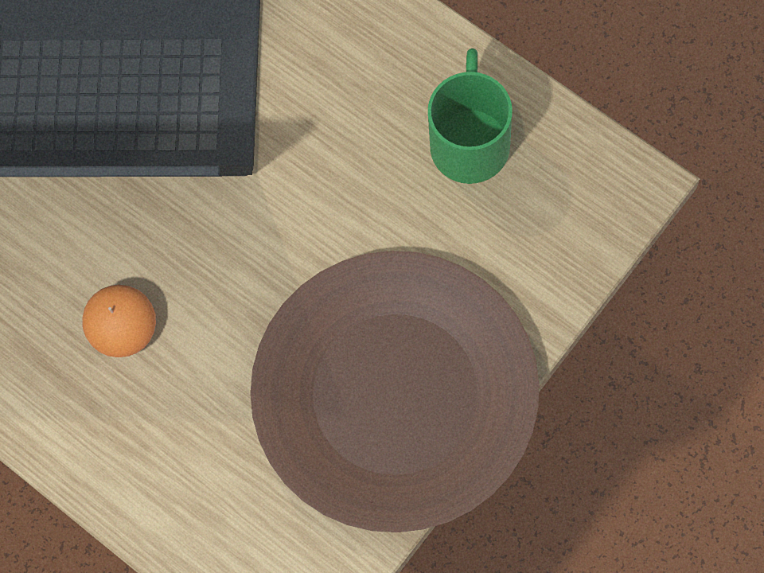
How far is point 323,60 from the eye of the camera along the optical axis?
5.182 feet

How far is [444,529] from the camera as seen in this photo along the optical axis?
7.020 ft

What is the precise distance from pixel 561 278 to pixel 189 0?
43.9cm

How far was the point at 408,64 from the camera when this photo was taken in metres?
1.57

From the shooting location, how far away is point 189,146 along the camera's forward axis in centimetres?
154.7

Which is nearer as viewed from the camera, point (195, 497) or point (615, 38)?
point (195, 497)

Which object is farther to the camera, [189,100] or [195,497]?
[189,100]

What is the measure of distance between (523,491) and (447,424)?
0.71 metres

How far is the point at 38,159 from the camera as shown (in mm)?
1552

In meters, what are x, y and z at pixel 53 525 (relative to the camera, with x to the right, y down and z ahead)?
(-0.421, 0.306, 2.167)

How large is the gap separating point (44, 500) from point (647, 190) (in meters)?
1.00

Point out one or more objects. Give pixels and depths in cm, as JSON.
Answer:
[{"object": "plate", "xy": [395, 391], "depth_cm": 147.9}]

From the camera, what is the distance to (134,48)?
157.8cm

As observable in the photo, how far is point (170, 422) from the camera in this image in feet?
4.87

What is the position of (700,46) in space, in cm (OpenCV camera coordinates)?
(43.6, -32.8, 231.5)

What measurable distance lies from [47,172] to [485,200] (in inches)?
15.93

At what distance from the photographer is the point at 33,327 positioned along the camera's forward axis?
1.52 meters

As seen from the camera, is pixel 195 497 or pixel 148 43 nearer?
pixel 195 497
